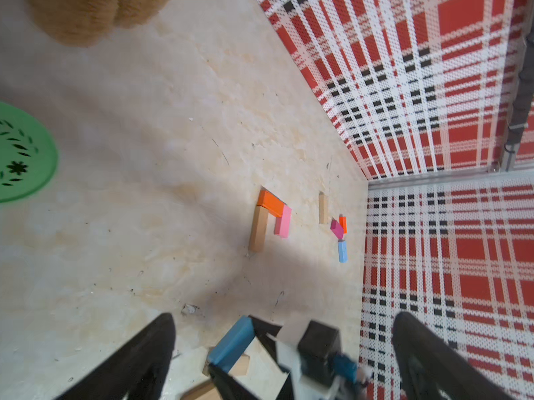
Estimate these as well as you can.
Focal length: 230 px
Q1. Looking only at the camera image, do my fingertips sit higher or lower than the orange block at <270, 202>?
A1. lower

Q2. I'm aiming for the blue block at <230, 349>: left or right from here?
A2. left

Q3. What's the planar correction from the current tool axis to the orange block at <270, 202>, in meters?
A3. 0.024 left, 0.112 down

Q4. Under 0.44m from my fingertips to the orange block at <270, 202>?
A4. yes

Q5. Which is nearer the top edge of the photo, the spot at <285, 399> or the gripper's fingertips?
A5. the gripper's fingertips

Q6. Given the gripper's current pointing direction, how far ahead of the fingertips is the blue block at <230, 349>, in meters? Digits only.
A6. 0.087

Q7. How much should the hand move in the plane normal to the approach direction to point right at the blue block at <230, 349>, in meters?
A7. 0.058 left, 0.161 down

